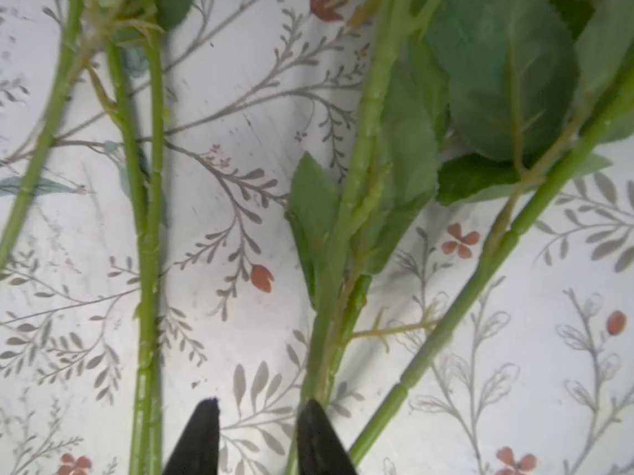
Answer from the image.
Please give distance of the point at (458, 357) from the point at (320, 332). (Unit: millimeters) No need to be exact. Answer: 55 millimeters
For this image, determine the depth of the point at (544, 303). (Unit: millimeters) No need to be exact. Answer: 145 millimeters
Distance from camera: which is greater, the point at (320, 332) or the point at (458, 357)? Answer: the point at (458, 357)
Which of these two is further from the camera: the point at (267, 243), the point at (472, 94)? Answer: the point at (267, 243)
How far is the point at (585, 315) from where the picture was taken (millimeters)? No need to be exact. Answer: 146 millimeters
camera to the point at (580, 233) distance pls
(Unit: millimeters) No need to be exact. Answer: 144 millimeters
